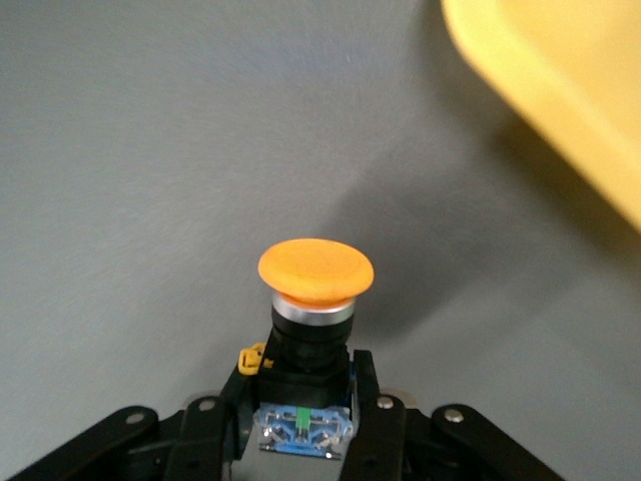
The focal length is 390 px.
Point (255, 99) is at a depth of 17 cm.
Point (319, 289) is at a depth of 12 cm.
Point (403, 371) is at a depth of 21 cm.
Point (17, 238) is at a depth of 19 cm.
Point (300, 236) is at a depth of 19 cm.
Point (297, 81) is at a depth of 16 cm.
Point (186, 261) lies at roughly 19 cm from the camera.
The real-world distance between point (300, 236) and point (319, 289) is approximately 7 cm.
